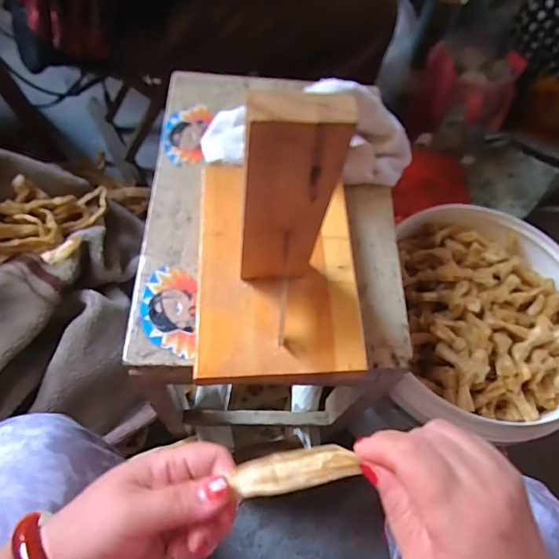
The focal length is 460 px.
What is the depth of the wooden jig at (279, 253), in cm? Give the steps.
Edge pixels: (270, 89), (281, 379)
True span ≈ 20.5 cm
Span in the image = √((281 − 270)² + (379 − 89)²) = 290 px
Depth = focal length × true span ÷ span in the image = 460 × 20.5 ÷ 290 = 32.5 cm
